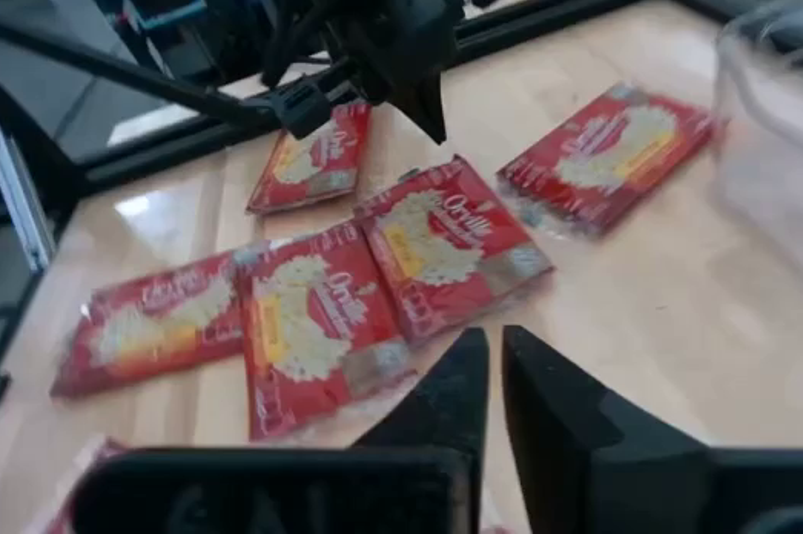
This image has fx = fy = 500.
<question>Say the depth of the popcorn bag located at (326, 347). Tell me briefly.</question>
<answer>Measured from the camera, the popcorn bag located at (326, 347) is 31.7 cm away.</answer>
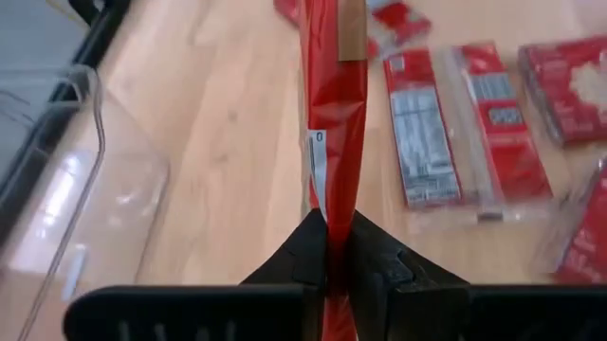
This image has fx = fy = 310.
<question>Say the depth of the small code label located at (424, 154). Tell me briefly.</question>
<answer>Measured from the camera, the small code label located at (424, 154) is 24.6 cm away.</answer>
